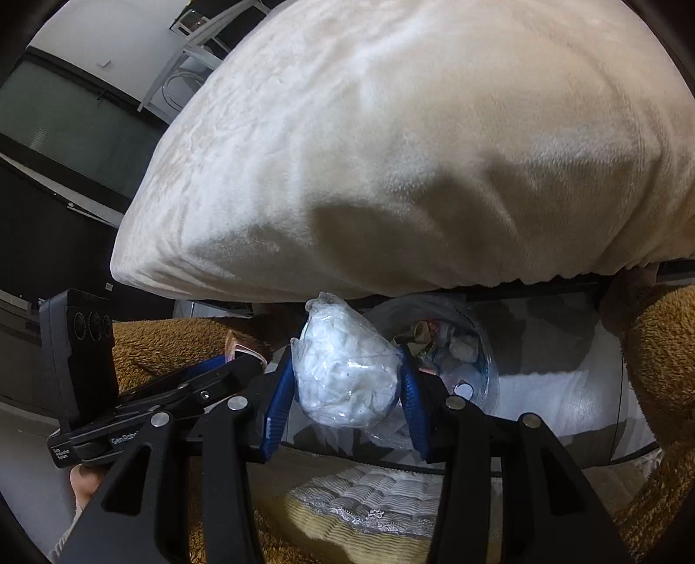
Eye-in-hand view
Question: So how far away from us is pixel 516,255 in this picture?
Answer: I'd estimate 136 millimeters.

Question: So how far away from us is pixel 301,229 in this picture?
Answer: I'd estimate 148 millimeters.

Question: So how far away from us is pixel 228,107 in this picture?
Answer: I'd estimate 232 millimeters.

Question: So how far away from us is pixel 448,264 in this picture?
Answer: I'd estimate 161 millimeters.

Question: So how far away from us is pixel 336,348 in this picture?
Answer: I'd estimate 92 millimeters.

